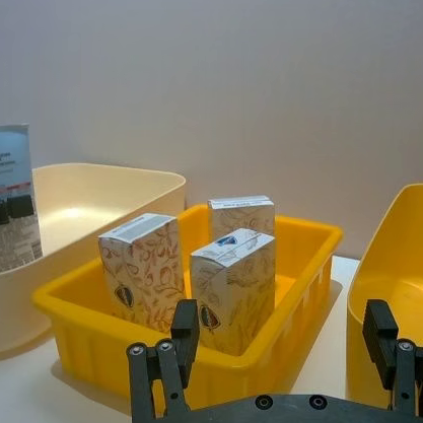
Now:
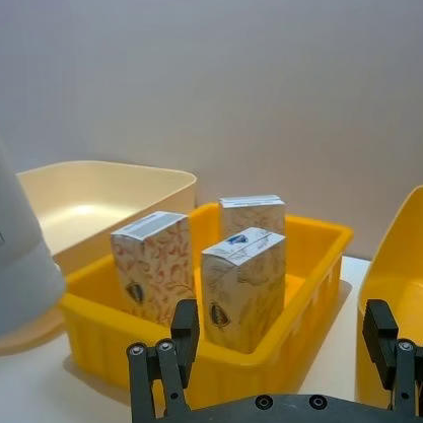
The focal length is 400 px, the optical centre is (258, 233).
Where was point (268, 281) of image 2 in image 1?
[258, 282]
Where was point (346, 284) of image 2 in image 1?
[336, 284]
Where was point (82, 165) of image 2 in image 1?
[69, 168]
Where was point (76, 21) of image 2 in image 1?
[61, 22]
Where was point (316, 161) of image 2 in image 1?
[305, 162]
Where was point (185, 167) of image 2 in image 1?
[174, 169]
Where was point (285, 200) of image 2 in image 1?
[274, 200]
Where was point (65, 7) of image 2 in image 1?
[50, 8]
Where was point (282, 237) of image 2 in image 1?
[272, 238]
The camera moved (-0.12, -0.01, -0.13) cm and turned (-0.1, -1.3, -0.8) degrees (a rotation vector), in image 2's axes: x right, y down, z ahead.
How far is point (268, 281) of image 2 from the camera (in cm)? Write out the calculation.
Match in image 1: (258, 282)
Lens distortion: small
Corrected for the turn = (258, 282) rotated by (0.1, 1.3, 0.8) degrees = (266, 281)
Disparity in x = 266 - 268 = -2 px, too small to triangulate
Depth ≈ 30.4 cm
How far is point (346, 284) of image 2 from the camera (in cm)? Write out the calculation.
Match in image 1: (336, 284)
Lens distortion: small
Corrected for the turn = (336, 284) rotated by (0.1, 1.3, 0.8) degrees = (345, 285)
Disparity in x = 345 - 346 = -1 px, too small to triangulate
Depth ≈ 45.5 cm
